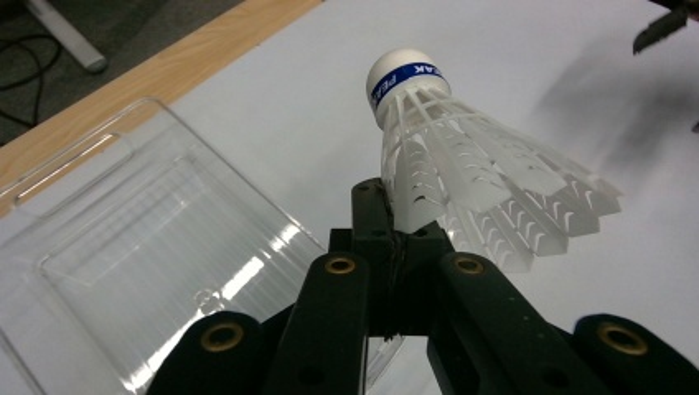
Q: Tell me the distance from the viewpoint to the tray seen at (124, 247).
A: 29.2 cm
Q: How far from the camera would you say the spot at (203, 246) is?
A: 29.7 cm
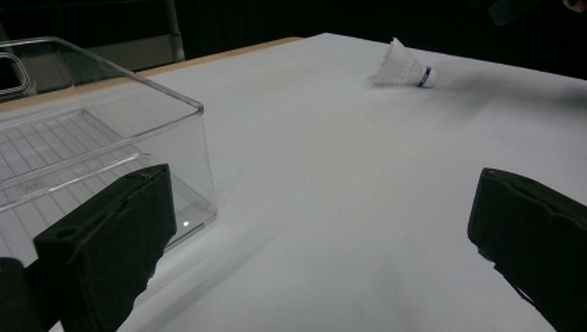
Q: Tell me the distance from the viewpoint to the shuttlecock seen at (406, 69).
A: 40.6 cm
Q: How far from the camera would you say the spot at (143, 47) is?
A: 156.6 cm
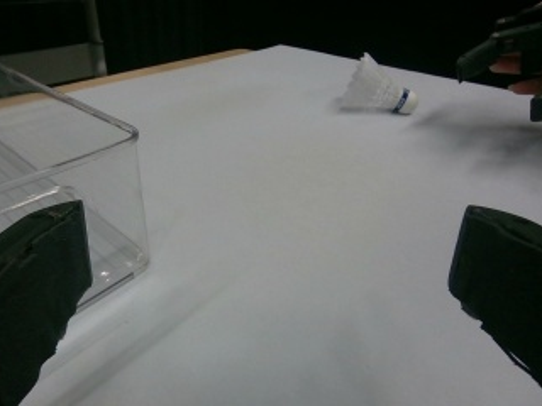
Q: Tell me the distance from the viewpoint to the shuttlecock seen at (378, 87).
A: 41.9 cm
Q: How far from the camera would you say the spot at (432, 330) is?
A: 18.5 cm
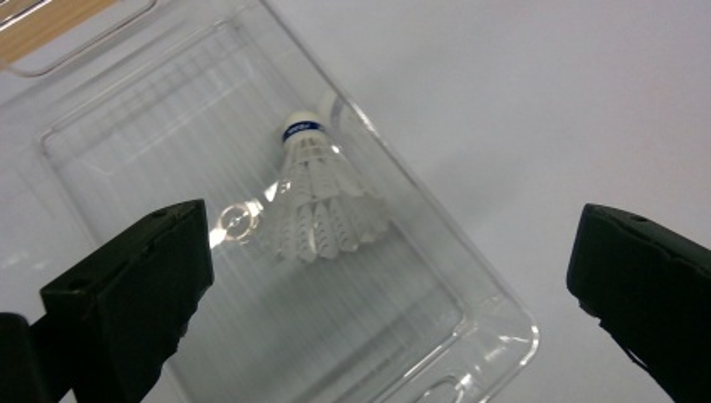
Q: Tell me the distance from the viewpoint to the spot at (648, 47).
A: 23.3 cm
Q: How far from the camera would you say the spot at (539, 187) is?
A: 21.5 cm
